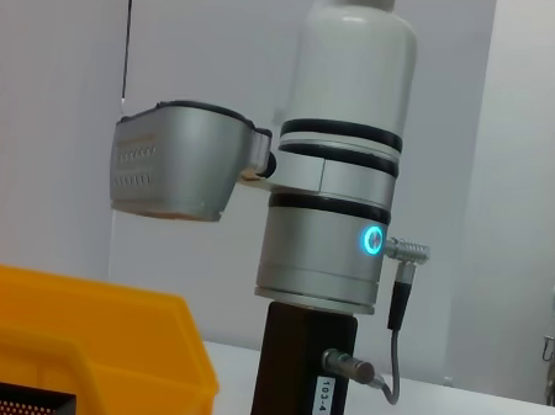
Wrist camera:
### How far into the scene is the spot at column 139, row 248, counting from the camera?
896 millimetres

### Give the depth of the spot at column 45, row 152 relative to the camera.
750 millimetres

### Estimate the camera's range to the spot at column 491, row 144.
2627 millimetres

